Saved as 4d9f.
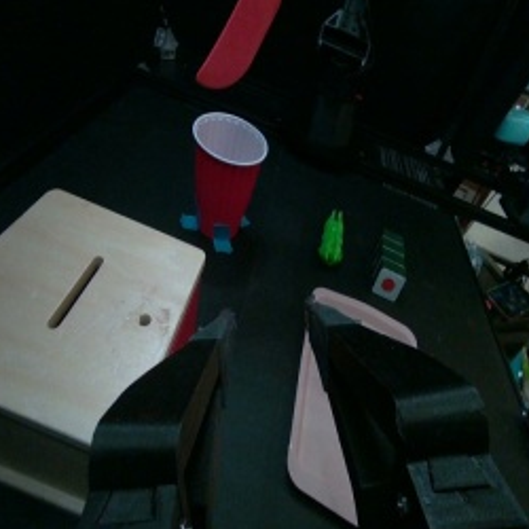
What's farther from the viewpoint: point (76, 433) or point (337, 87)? Point (337, 87).
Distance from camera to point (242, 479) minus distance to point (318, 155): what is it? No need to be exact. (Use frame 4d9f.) -46 centimetres.
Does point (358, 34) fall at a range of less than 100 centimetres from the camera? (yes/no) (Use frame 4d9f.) Yes.
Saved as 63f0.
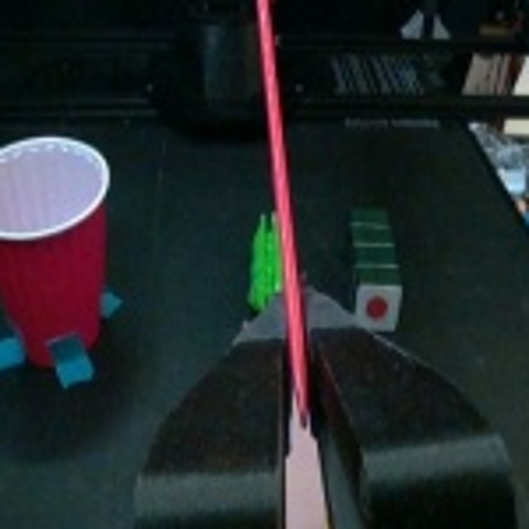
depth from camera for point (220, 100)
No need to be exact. 80 centimetres.
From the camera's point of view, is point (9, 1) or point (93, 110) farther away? Point (9, 1).
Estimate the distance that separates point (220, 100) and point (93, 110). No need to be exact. 19 centimetres.
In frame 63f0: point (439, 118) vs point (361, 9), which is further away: Point (361, 9).
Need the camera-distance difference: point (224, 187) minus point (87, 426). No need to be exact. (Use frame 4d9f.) 28 centimetres.
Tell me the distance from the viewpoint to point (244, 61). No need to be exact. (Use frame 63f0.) 79 centimetres.
